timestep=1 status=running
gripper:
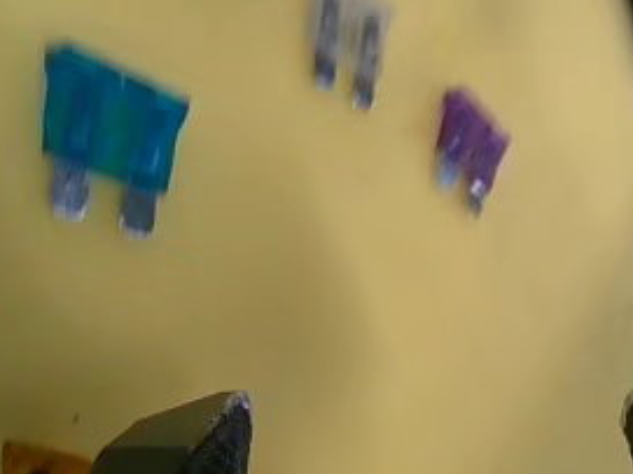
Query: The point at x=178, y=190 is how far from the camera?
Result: Roughly 12.3 centimetres
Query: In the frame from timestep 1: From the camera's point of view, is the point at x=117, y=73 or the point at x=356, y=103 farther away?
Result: The point at x=356, y=103
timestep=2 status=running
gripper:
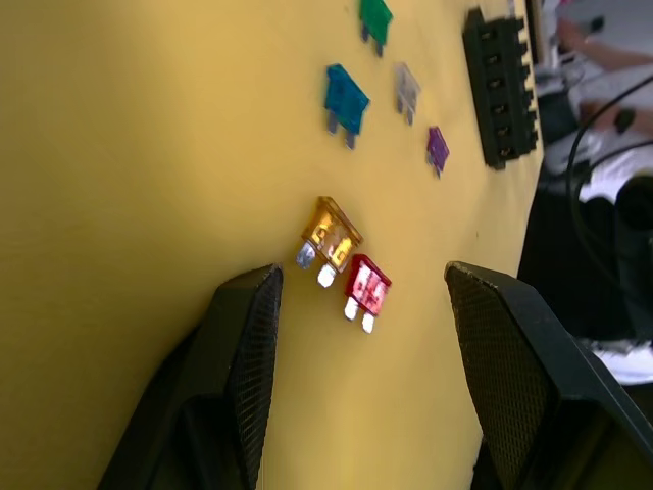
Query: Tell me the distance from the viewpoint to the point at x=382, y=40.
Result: Roughly 15.1 centimetres
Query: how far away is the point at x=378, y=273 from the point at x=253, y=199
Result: Roughly 5.1 centimetres
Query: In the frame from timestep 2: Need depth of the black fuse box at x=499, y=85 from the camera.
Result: Roughly 25.2 centimetres
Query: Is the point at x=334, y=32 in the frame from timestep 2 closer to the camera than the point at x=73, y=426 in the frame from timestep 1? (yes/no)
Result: No
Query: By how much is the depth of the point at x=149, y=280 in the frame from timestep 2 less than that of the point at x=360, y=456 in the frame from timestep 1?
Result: 7.0 centimetres
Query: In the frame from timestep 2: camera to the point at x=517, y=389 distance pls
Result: Roughly 6.4 centimetres
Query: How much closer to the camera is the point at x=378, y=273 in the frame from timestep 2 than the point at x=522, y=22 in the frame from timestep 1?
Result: 8.4 centimetres
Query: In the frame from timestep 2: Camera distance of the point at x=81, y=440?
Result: Roughly 6.0 centimetres
